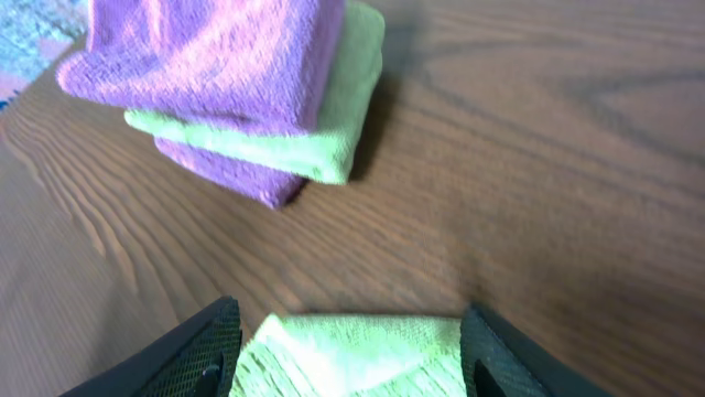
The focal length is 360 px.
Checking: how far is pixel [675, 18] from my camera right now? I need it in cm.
Depth: 20cm.
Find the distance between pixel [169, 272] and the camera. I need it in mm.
253mm, roughly.
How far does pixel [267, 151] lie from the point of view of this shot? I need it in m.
Approximately 0.22m.
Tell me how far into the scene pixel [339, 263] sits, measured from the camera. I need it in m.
About 0.21m.
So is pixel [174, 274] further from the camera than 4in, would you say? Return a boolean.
true
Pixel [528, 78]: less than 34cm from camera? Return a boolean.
true
